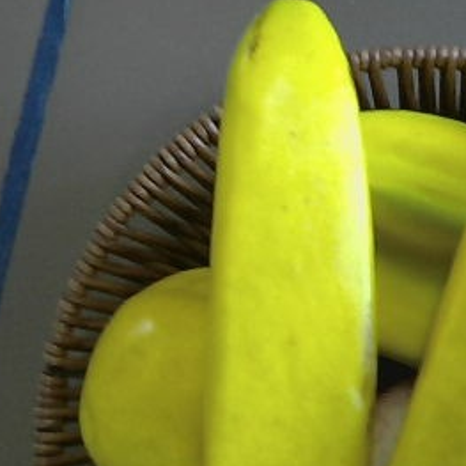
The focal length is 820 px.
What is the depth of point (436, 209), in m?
0.212
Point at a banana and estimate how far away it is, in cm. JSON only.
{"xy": [289, 383], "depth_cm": 17.3}
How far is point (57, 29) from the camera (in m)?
0.312
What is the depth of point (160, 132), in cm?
30.1
